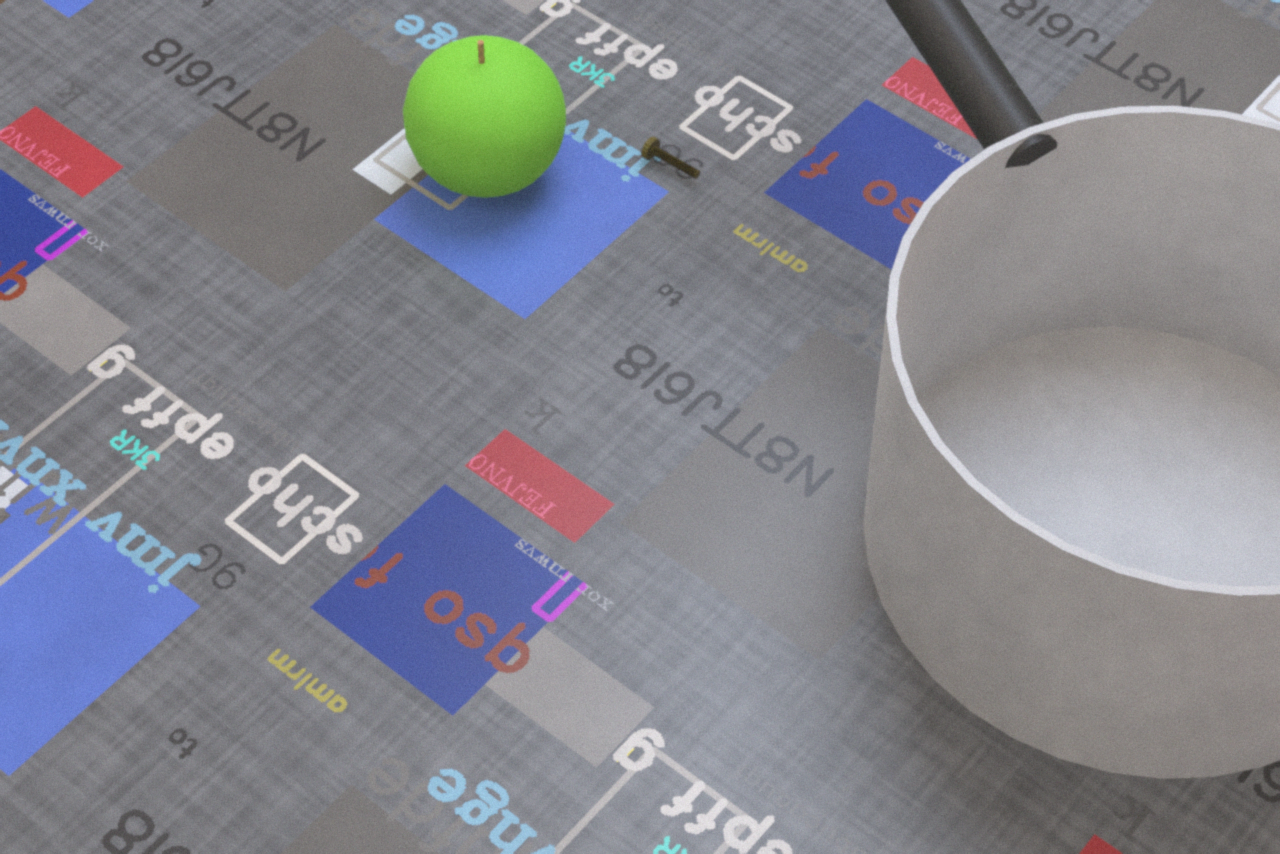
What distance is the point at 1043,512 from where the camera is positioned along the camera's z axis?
0.831 m

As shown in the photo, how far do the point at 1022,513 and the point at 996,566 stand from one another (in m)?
0.118

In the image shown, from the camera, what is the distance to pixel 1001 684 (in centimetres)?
76.1

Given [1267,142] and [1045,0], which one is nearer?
[1267,142]

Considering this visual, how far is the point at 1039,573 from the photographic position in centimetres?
70.3

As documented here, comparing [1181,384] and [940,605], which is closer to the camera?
[940,605]

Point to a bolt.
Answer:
(656, 151)

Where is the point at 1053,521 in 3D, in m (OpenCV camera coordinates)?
(0.147, 0.034, 0.828)

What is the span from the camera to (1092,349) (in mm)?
877

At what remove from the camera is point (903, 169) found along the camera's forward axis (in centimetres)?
93.7

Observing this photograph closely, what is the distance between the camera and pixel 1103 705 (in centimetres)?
74.1

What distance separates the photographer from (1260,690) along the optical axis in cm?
72.6

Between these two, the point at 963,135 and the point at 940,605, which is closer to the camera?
the point at 940,605

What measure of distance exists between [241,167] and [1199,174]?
1.227ft

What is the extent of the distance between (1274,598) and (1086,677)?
0.242 ft

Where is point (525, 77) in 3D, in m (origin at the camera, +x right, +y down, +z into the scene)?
(-0.044, -0.133, 0.888)

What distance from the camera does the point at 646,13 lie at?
3.249 ft

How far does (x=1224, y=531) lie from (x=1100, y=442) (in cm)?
5.5
